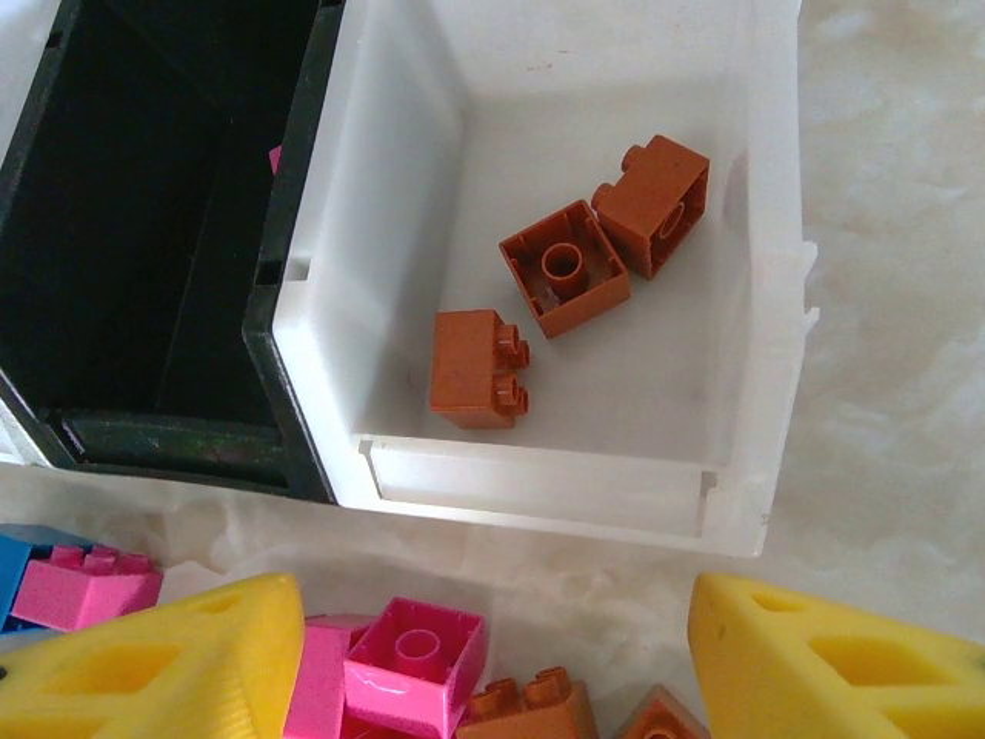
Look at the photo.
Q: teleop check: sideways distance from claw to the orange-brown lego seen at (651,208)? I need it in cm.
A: It's 4.7 cm right.
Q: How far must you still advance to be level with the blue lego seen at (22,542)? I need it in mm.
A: About 101 mm, forward only.
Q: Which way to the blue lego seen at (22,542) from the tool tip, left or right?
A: The blue lego seen at (22,542)? left.
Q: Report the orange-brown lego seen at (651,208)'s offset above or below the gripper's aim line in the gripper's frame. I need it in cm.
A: The TCP, moving up or down in the gripper frame to center on the orange-brown lego seen at (651,208), needs to go 3.9 cm up.
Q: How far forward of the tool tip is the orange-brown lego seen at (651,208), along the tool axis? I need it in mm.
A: The orange-brown lego seen at (651,208) is 116 mm ahead.
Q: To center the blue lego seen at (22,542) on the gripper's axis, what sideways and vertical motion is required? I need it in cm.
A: To line the gripper up with the blue lego seen at (22,542) in its own frame, it should move 17.1 cm left and 7.7 cm down.
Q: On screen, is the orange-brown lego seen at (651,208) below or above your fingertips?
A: In the 2D image, the orange-brown lego seen at (651,208) is above the fingertips.
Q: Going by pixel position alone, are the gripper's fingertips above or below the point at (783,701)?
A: The gripper's fingertips appear above the point at (783,701) in the picture.
